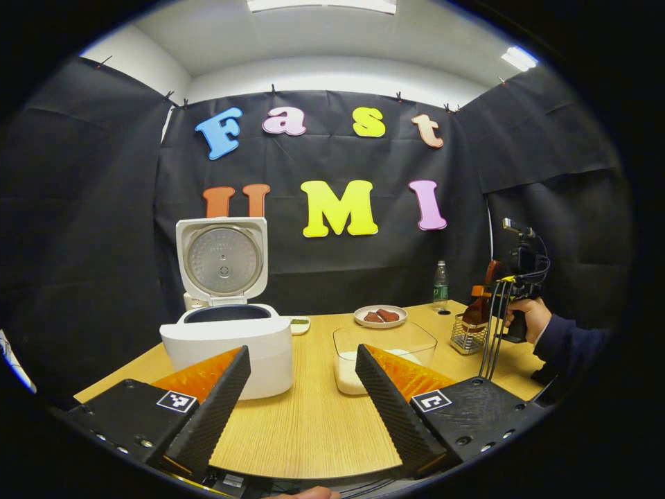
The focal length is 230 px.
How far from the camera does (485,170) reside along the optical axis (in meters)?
0.858

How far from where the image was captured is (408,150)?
0.935 meters

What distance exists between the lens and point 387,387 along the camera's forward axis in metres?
0.086

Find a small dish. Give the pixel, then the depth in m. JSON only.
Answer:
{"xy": [299, 323], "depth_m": 0.689}

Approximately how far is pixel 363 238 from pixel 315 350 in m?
0.576

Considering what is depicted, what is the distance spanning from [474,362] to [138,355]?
3.651 feet

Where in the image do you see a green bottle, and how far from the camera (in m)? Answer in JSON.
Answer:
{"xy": [440, 285], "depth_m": 0.712}

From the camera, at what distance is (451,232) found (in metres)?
0.916

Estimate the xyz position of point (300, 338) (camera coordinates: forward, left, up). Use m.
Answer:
(0.583, 0.088, -0.290)

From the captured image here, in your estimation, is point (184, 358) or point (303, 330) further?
point (303, 330)

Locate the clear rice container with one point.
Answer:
(385, 342)

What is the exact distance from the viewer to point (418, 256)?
944 mm

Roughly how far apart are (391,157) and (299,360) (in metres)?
1.003

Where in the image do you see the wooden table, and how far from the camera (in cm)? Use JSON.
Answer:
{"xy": [311, 416], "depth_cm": 24.7}

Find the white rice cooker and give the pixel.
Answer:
(224, 346)

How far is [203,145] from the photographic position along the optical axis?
832mm

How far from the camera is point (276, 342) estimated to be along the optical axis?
27.5 centimetres

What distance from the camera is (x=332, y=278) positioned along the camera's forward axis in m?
0.912

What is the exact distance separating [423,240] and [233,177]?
906 millimetres

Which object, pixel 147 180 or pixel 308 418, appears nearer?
pixel 308 418

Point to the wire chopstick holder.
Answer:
[467,335]

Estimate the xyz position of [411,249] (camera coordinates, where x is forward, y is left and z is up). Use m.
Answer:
(0.939, -0.350, -0.001)

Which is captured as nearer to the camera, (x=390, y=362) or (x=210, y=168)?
(x=390, y=362)
